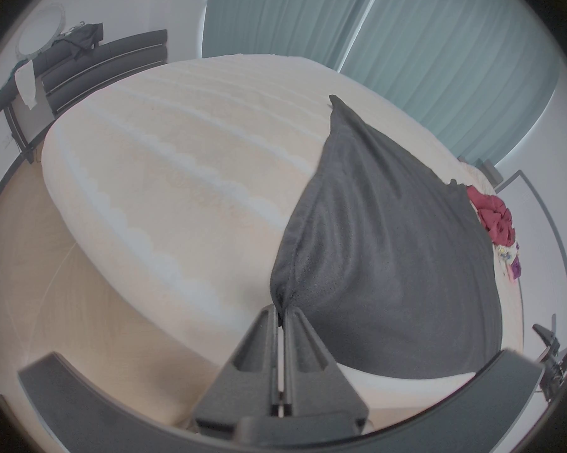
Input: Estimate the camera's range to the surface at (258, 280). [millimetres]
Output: About 101 mm
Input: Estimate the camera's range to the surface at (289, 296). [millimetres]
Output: About 96 mm
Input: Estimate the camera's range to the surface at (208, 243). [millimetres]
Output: About 102 mm
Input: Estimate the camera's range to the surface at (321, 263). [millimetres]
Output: About 110 mm
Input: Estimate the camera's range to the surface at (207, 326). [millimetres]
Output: About 80 mm
